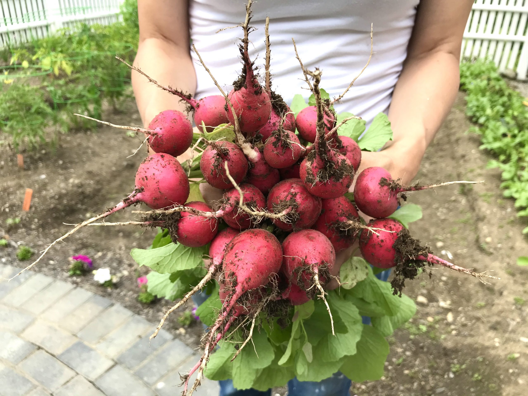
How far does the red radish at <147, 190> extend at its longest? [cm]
13.7 centimetres
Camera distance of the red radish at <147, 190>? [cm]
40.9 centimetres
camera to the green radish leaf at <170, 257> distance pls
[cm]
43.4 centimetres
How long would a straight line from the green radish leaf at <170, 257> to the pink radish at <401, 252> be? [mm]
172 millimetres
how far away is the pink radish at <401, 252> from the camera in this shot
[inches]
16.4 inches
